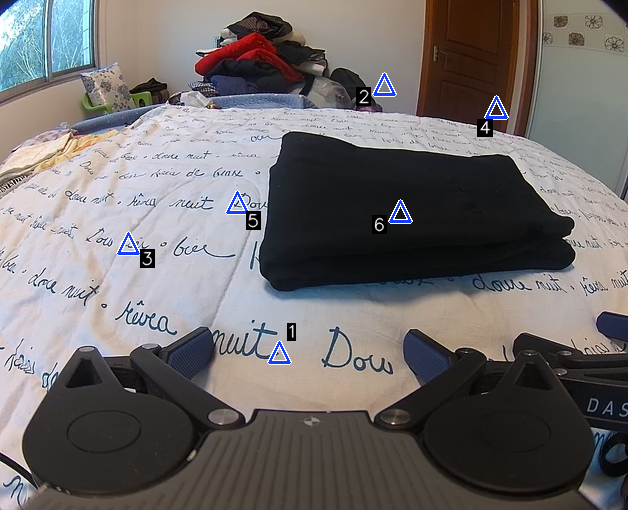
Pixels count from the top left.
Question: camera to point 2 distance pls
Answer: ~81.4 in

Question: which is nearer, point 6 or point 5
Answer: Point 6

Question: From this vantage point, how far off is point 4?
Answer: ~77.8 in

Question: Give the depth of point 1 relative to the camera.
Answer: ~5.7 in

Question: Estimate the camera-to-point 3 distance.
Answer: ~8.5 in

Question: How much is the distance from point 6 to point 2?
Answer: ~96.4 in

